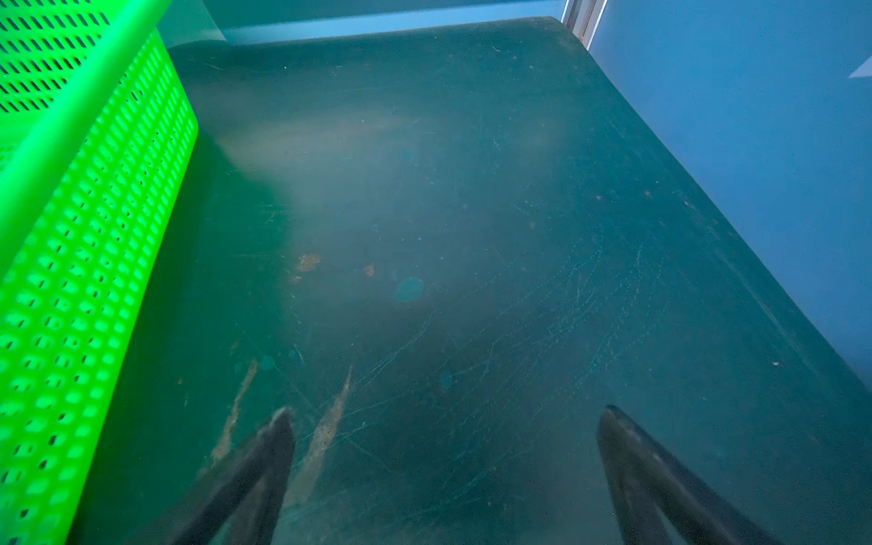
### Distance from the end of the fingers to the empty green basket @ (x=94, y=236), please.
19.3 centimetres

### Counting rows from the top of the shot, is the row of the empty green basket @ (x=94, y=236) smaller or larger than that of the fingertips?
smaller

